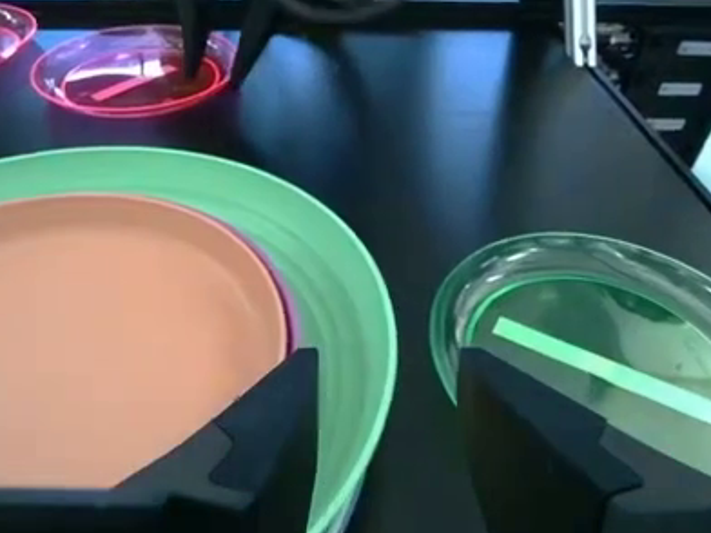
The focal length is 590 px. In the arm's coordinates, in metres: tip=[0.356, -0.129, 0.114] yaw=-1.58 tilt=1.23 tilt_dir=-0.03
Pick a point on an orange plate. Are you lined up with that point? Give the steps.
Orange plate: pixel (0, 354)
Spot straight below the gripper: below the image
Gap right in the image ≈ -0.142 m
Gap up in the image ≈ 0.090 m
Image right, in the arm's axes = (cos(yaw), sin(yaw)) = (cos(-1.58), sin(-1.58)) = (-0.009, -1.000)
Image up, in the arm's axes = (-sin(yaw), cos(yaw)) = (1.000, -0.009)
Move = gap right · image right + gap up · image up = -0.142 · (-0.009, -1.000) + 0.090 · (1.000, -0.009) = (0.091, 0.141) m
Goal = tip + move = (0.356, -0.129) + (0.091, 0.141) = (0.447, 0.012) m
Distance to move = √(0.091² + 0.141²) = 0.168 m
Lined up (within 0.02 m)? 0.168 ≥ 0.02, so no
